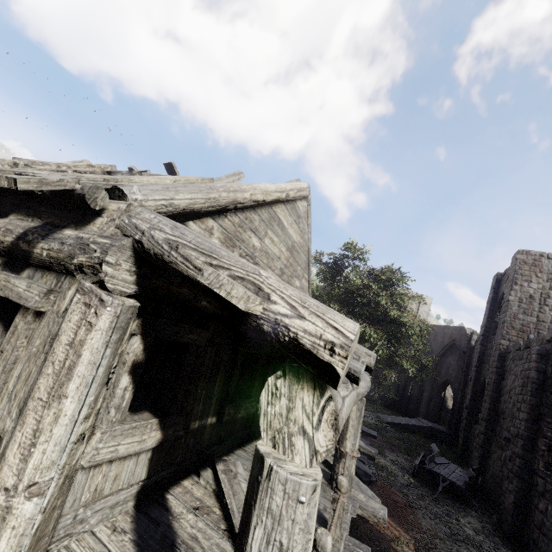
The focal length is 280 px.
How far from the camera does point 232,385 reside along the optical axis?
501 cm

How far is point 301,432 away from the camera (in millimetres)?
1745

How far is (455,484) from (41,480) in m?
15.3

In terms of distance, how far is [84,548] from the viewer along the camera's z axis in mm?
2531

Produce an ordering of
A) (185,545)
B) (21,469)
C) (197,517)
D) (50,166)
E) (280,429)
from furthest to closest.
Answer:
(50,166), (197,517), (185,545), (21,469), (280,429)

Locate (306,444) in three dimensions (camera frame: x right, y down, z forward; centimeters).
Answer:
(19, 105, 171)

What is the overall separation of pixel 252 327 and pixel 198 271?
0.63 metres

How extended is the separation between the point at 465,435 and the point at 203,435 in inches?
852

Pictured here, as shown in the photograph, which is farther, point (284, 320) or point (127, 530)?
point (127, 530)

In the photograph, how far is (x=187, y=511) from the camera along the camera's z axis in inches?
135

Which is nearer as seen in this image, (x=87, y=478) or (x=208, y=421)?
(x=87, y=478)

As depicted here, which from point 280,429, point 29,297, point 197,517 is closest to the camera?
point 280,429

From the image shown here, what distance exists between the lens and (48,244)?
9.08 ft

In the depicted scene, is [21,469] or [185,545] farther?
[185,545]

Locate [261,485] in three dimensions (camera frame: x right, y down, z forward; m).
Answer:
(-0.08, 1.17, 1.54)

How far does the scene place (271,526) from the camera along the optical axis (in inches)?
57.8

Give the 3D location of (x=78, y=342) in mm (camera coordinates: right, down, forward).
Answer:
(-1591, 537, 2219)

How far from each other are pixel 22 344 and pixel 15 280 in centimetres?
66

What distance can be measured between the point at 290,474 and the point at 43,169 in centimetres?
452

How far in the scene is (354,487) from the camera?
5566mm

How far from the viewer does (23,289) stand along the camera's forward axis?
8.61 feet

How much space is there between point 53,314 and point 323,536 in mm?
3377

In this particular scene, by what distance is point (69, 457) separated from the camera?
7.06ft
